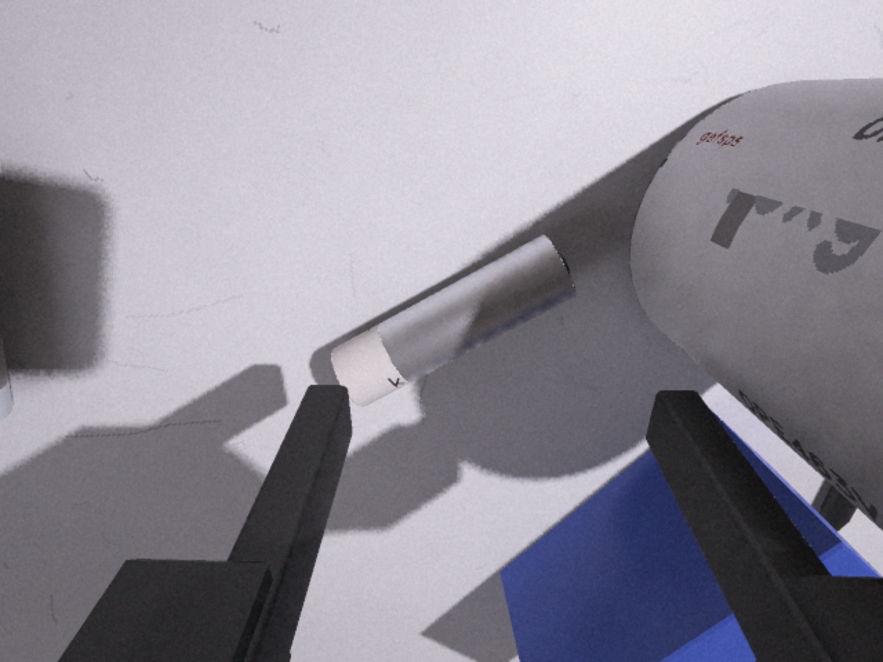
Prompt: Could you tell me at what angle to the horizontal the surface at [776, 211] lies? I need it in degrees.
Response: approx. 90°

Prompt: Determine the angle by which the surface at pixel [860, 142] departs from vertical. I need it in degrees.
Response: approx. 0°

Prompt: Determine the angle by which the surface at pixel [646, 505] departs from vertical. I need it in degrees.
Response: approx. 0°

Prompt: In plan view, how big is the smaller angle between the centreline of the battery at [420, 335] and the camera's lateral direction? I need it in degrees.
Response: approx. 29°

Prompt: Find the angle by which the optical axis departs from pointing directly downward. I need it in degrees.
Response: approx. 26°

